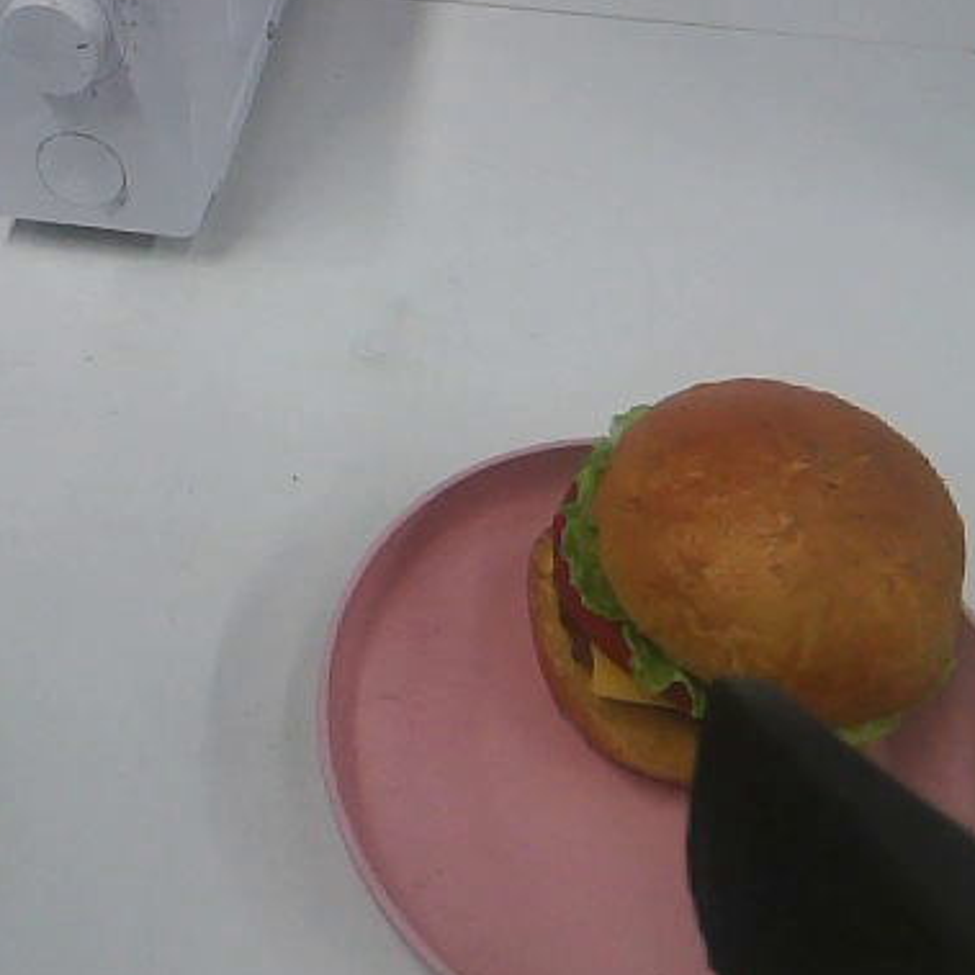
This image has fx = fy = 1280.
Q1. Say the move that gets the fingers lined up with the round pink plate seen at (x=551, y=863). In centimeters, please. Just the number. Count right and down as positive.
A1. 6.1, 17.0

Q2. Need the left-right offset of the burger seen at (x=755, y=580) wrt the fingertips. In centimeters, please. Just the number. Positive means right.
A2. 10.2

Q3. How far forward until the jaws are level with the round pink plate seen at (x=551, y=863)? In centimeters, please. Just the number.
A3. 19.0

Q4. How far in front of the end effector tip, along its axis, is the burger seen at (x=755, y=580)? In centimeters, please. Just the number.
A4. 17.4

